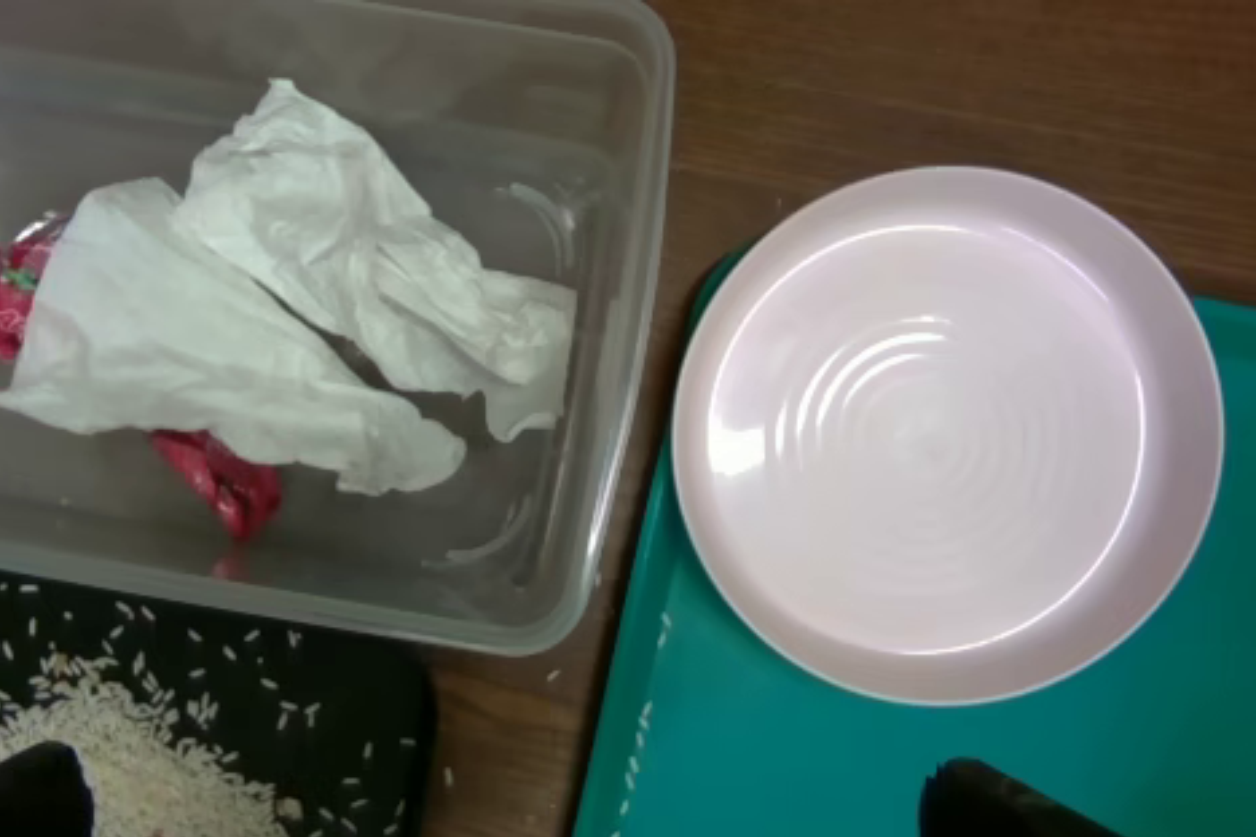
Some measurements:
the plate range from camera ... 32.2 cm
width of the plate in scene ... 18.6 cm
